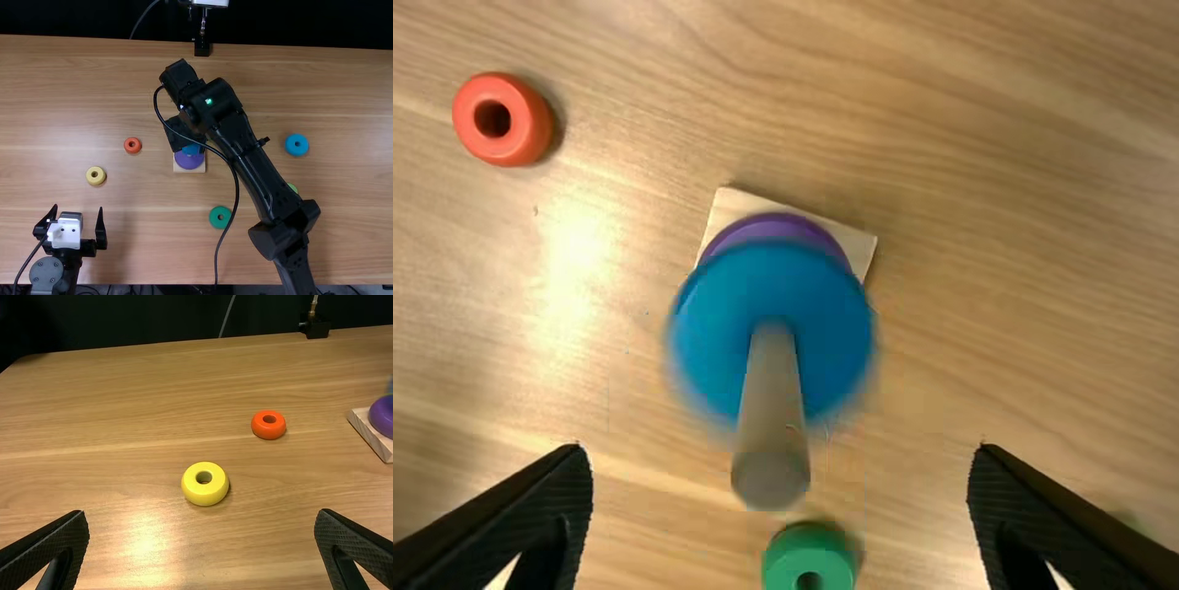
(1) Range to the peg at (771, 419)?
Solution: About 0.091 meters
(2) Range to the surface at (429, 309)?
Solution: About 0.260 meters
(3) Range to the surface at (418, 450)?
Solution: About 0.278 meters
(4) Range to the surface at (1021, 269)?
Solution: About 0.263 meters
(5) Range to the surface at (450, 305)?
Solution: About 0.259 meters
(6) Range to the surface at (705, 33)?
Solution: About 0.232 meters
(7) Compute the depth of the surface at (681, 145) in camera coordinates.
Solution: About 0.244 meters
